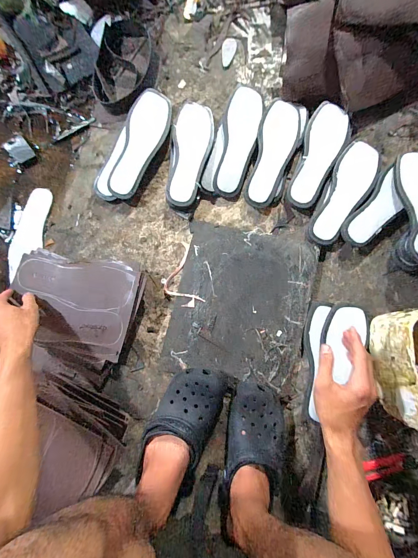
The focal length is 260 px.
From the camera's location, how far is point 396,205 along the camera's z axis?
543 millimetres

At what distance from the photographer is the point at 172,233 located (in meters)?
0.580

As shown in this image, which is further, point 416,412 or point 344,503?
point 416,412

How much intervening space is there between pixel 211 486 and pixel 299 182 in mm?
632

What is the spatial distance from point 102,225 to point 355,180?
0.557 meters

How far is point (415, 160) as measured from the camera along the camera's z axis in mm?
525

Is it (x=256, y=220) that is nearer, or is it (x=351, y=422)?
(x=351, y=422)

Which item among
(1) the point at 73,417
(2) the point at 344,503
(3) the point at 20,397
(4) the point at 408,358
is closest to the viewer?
(2) the point at 344,503

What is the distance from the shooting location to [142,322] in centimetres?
55.3

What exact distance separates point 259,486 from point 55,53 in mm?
1071

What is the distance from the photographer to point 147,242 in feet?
1.894

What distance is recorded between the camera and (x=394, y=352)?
45.0 cm

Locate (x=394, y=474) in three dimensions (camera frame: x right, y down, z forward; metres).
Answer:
(0.355, 0.373, 0.493)

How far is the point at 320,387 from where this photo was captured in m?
0.378

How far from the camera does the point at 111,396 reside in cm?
52.4

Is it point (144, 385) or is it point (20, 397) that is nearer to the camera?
point (20, 397)

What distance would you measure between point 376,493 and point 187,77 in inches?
37.81

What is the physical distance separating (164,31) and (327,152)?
0.492 metres

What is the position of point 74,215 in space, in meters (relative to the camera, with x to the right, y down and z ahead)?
(-0.312, -0.148, 0.600)

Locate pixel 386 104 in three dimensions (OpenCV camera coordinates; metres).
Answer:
(0.404, -0.398, 0.590)

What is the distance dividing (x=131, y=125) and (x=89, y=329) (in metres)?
0.436

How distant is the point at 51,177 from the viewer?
0.643 metres

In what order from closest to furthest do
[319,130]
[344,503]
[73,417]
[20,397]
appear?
[344,503] → [20,397] → [73,417] → [319,130]
